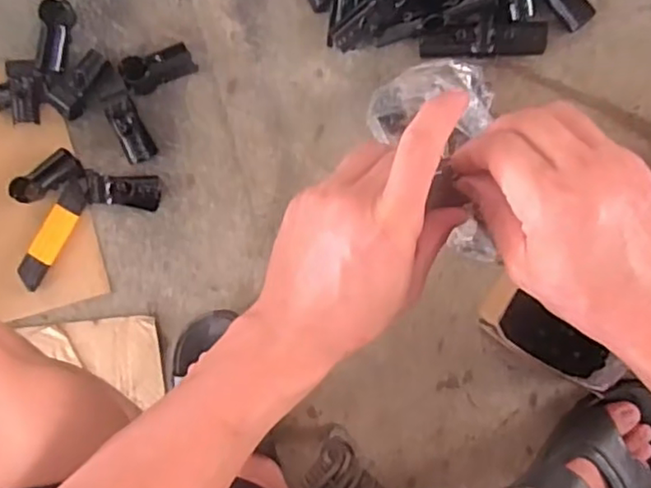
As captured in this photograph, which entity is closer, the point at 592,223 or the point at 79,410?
the point at 592,223

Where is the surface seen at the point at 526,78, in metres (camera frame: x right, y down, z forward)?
(0.219, -0.180, 0.728)

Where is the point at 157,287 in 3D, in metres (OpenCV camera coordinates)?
(-0.197, 0.052, 0.736)

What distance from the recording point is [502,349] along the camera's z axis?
0.71 m

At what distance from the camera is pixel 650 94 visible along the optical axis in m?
0.72

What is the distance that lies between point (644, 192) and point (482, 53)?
0.43 metres

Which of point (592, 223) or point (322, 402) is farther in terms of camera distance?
point (322, 402)

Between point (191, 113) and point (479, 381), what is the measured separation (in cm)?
44.7

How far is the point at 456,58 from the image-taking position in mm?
718

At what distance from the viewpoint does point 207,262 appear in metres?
0.73

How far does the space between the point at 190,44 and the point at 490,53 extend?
337mm

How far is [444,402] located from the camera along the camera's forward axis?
2.333 feet

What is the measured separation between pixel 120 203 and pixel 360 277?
0.47m

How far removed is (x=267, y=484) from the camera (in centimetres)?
64.5

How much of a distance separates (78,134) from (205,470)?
0.53 meters

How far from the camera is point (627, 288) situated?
1.044ft

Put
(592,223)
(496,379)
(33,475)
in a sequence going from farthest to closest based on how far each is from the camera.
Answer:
(496,379), (33,475), (592,223)

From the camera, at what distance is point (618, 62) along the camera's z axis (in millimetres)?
722

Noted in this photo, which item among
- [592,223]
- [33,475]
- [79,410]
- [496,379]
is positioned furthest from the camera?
[496,379]

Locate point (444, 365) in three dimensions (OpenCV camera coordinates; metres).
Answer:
(0.131, 0.137, 0.713)

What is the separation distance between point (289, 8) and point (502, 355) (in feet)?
1.52

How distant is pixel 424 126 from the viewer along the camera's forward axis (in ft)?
1.07
